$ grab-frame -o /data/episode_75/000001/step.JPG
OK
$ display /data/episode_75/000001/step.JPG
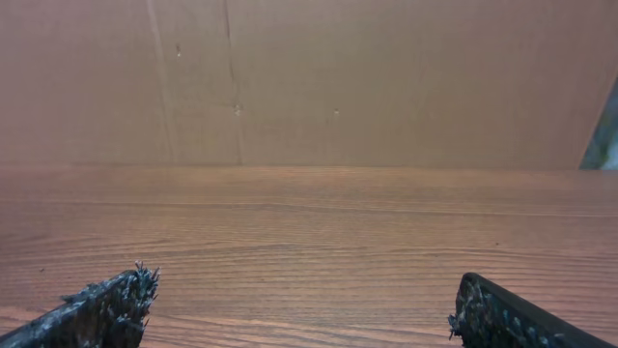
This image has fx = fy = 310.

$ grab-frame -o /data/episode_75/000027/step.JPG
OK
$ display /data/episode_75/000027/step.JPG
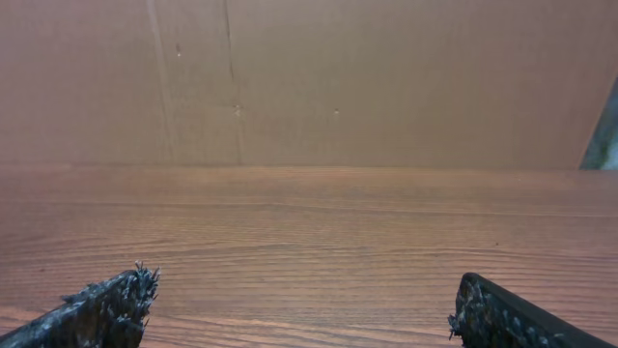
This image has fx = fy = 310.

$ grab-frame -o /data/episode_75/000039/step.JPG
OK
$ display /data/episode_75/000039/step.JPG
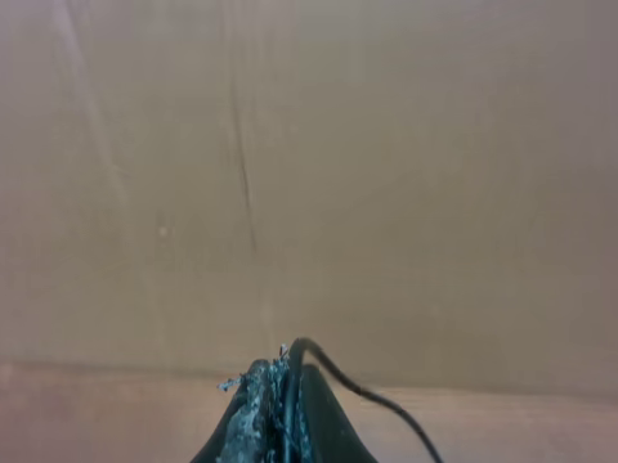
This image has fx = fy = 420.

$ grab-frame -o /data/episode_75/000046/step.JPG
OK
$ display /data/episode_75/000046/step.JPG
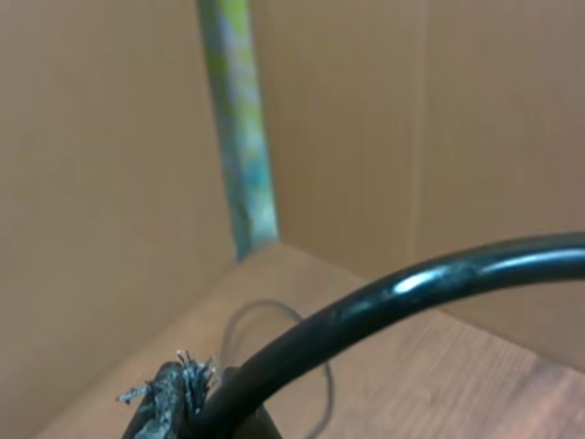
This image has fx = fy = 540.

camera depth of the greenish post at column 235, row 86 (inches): 26.1
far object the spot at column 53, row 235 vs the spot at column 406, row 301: spot at column 53, row 235
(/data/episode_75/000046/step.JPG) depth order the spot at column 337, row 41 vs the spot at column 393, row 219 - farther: spot at column 393, row 219
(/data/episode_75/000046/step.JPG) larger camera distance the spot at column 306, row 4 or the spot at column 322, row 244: spot at column 322, row 244
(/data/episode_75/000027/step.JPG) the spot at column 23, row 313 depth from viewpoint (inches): 12.6
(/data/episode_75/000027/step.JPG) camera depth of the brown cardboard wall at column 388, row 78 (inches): 22.1
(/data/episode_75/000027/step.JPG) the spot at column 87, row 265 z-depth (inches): 15.1
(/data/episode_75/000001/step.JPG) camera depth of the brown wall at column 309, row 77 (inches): 22.5
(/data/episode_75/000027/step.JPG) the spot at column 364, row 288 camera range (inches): 13.3
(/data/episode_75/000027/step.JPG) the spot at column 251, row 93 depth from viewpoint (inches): 23.3
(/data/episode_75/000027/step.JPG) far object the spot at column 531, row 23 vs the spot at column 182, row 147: spot at column 182, row 147
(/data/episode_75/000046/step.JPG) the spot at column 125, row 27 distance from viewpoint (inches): 19.9
